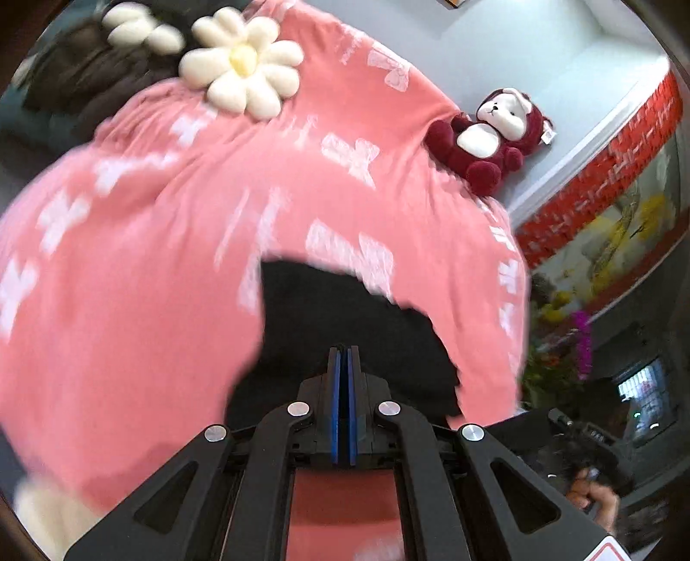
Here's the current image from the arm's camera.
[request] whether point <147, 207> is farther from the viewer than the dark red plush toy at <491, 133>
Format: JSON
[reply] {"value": false}
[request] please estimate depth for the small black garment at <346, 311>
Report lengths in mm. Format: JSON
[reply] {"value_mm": 406}
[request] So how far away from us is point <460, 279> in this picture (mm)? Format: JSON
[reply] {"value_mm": 747}
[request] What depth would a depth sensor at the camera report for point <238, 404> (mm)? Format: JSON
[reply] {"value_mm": 258}
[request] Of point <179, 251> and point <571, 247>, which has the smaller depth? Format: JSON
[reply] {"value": "point <179, 251>"}
